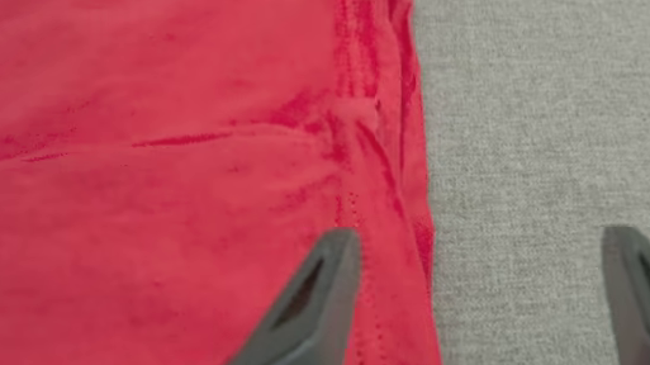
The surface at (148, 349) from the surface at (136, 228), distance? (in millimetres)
30 mm
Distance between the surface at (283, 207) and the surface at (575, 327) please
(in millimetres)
77 mm
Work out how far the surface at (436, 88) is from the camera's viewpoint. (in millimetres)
197 mm
